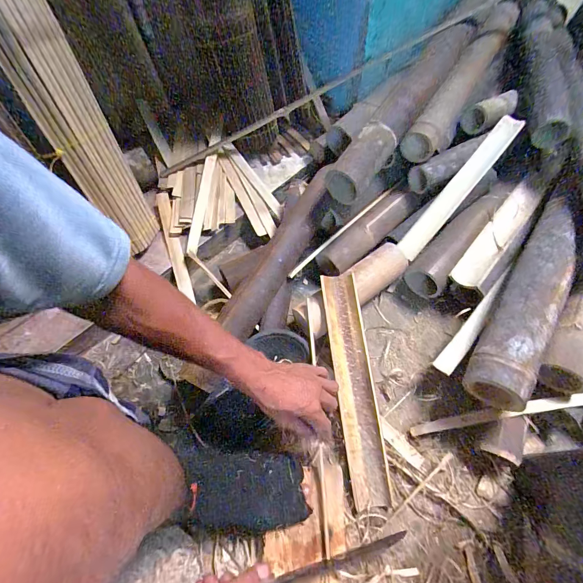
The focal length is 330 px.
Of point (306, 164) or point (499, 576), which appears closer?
point (499, 576)

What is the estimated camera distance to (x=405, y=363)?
0.597m

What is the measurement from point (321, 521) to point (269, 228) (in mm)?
525

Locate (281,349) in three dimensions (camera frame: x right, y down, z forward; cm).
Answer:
(-1.7, 9.8, 56.2)

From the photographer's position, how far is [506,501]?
1.570 ft

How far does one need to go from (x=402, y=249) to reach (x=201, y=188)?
439mm

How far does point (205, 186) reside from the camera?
70.5cm

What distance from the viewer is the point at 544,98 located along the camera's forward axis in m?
0.641

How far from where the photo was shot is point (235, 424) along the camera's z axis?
527 millimetres

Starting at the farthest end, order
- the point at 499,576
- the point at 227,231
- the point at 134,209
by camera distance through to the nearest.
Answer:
1. the point at 227,231
2. the point at 134,209
3. the point at 499,576

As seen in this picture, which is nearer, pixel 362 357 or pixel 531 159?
pixel 362 357

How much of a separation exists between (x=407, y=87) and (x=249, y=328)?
0.672m

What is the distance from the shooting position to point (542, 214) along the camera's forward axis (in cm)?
61.6

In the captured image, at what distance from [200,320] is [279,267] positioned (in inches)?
8.84

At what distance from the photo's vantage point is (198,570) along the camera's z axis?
468mm

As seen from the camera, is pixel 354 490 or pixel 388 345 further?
pixel 388 345

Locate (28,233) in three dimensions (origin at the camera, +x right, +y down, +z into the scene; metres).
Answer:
(-0.175, -0.039, 0.220)

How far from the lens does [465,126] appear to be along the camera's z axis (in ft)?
2.277

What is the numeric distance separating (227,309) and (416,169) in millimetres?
462

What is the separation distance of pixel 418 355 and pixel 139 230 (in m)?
0.577

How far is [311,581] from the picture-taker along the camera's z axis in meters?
0.434

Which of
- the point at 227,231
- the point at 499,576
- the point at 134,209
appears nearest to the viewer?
the point at 499,576

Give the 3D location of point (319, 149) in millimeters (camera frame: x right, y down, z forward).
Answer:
(62, -316, 727)
